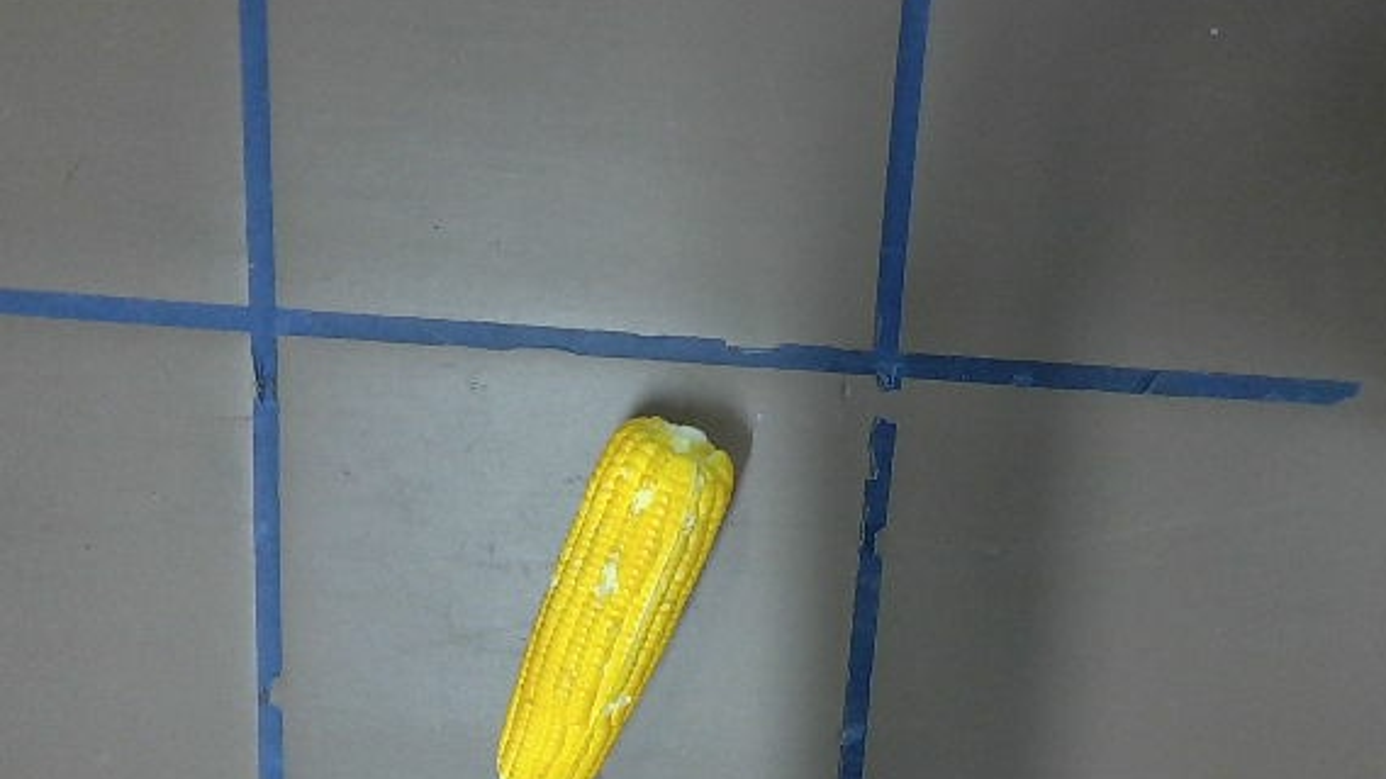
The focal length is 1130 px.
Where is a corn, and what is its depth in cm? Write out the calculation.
Location: (658, 497)
Opposite edges: (546, 599), (663, 648)
Span in the image = sqrt((663 - 546)^2 + (648 - 599)^2) = 127 px
Actual span: about 4.6 cm
Distance = focal length * actual span / span in the image = 1130 * 4.6 / 127 = 40.9 cm
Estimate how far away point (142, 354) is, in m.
0.43
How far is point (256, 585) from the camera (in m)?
0.45
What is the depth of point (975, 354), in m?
0.44
